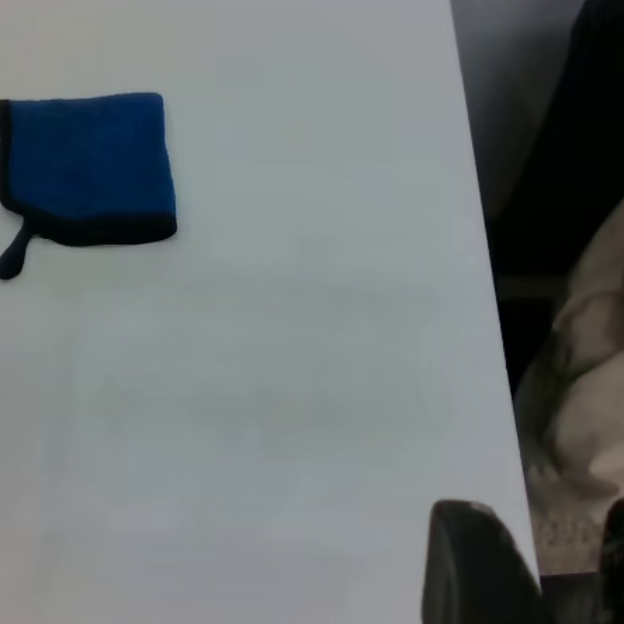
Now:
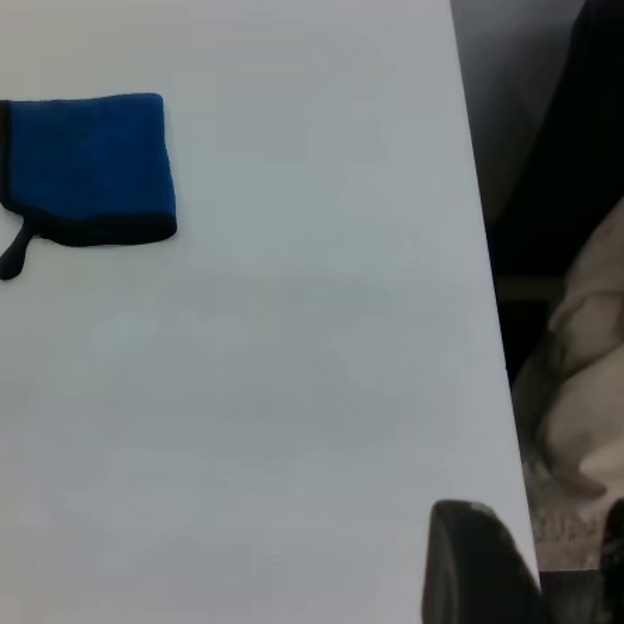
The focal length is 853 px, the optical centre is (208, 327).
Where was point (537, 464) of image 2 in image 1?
[546, 467]
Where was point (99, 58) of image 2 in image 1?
[98, 57]
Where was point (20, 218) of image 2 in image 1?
[20, 218]
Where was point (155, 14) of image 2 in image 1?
[155, 14]
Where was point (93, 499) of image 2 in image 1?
[93, 500]
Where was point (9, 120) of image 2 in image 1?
[9, 119]
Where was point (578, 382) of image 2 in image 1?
[581, 382]
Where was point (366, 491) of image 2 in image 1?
[368, 491]
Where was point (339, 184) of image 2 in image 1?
[340, 184]
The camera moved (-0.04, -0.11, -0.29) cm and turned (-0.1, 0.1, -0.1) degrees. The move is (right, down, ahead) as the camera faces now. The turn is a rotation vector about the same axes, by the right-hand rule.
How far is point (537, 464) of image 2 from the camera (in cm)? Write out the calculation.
Same point in image 1: (546, 467)
Lens distortion: small
Without the rotation = (546, 467) rotated by (0.1, -0.1, 0.1) degrees = (544, 466)
Shift in x = 544 - 537 = 7 px, too small to triangulate
Depth by eye ~ 70.8 cm
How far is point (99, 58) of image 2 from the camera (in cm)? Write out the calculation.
Same point in image 1: (98, 57)
Lens distortion: small
Without the rotation = (98, 57) rotated by (0.1, -0.1, 0.1) degrees = (97, 55)
Shift in y = 55 - 58 = -3 px, too small to triangulate
Depth by eye ~ 62.2 cm
